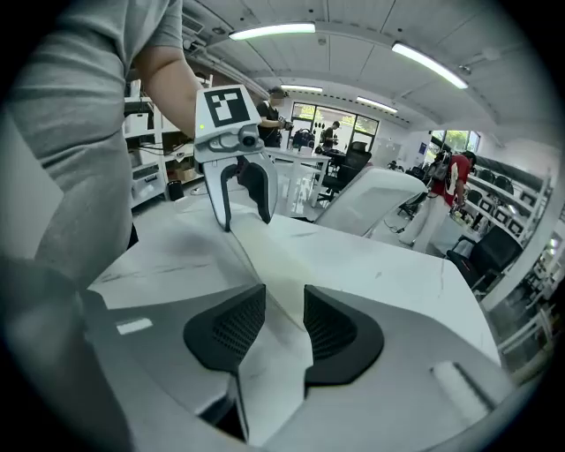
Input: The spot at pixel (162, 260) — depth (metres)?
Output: Estimated at 0.150 metres.
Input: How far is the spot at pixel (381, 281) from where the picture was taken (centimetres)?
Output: Around 17.3 centimetres.
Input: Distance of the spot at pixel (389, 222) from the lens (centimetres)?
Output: Approximately 211.9 centimetres.
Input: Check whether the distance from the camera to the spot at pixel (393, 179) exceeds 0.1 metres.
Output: yes
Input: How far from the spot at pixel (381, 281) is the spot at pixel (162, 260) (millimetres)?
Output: Straight line: 338 millimetres.
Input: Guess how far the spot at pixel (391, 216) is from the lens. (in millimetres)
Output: Depth: 2375 millimetres.
